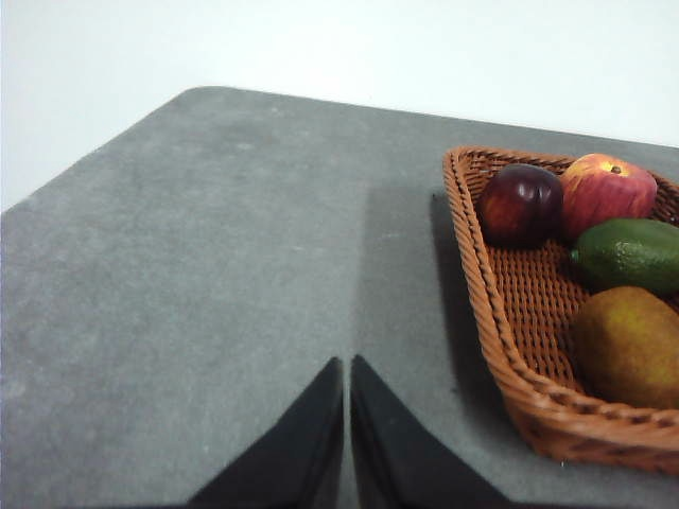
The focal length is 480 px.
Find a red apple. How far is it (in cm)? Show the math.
Position in the image: (605, 186)
Edges: (563, 202), (650, 175)
Size in the image = √((650 - 563)² + (202 - 175)²) = 91 px
Physical size ≈ 6.6 cm
Distance = focal length · physical size / size in the image = 480 · 6.6 / 91 = 34.8 cm
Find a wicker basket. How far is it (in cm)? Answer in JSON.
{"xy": [526, 297], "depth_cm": 33.1}
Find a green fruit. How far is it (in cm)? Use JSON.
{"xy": [621, 251], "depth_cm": 31.7}
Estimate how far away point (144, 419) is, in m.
0.231
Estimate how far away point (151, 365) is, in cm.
25.9
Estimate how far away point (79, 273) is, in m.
0.319
